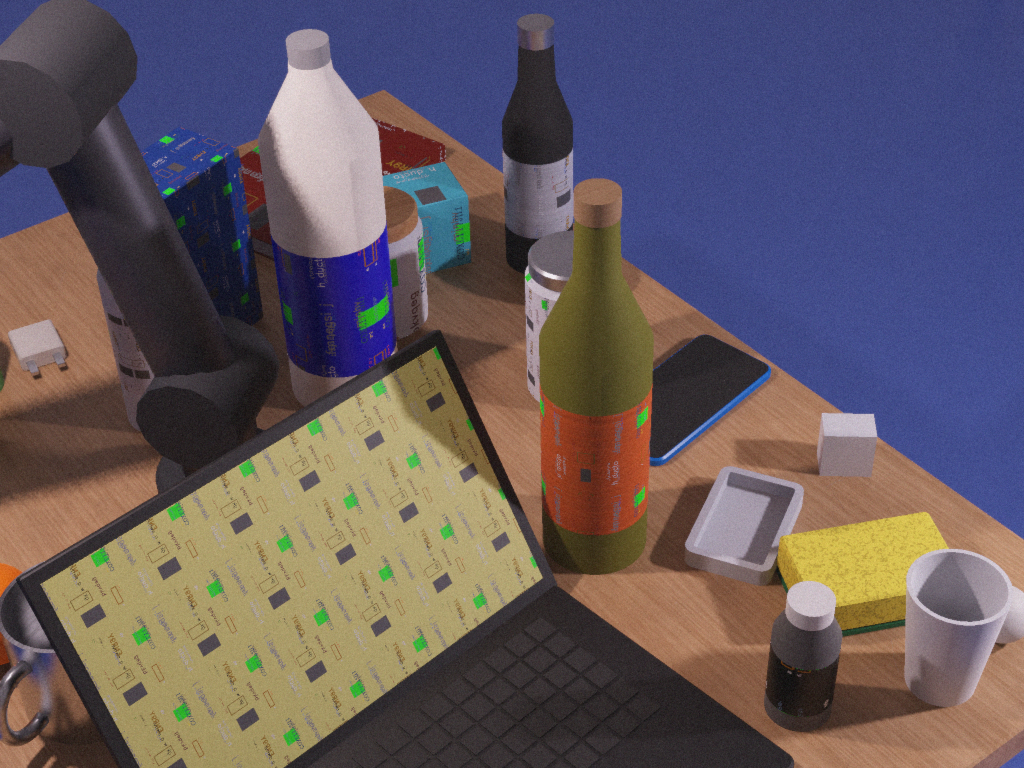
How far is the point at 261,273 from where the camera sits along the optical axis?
58.82 inches

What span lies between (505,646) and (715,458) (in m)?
0.255

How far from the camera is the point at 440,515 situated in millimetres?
1128

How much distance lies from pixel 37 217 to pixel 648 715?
94.38 inches

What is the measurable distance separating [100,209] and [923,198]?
92.71 inches

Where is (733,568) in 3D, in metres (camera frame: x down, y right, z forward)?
(0.130, 0.157, 1.190)

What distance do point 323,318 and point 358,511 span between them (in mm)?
233

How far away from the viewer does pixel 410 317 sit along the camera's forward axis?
1402 millimetres

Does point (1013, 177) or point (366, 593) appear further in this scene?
point (1013, 177)

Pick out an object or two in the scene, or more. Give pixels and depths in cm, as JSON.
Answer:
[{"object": "phone", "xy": [698, 392], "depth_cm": 134.1}, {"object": "bottle", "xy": [536, 146], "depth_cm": 139.5}]

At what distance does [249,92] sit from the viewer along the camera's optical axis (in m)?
3.547

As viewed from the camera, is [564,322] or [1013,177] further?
[1013,177]

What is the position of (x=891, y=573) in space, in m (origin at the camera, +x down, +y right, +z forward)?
(0.129, 0.259, 1.149)

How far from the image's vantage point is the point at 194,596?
1.025 metres

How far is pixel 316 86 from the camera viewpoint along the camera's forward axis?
1.182 m

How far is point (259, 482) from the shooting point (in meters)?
1.054

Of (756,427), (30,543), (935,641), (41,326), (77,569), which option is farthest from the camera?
(41,326)

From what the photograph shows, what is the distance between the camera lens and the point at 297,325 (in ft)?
4.250
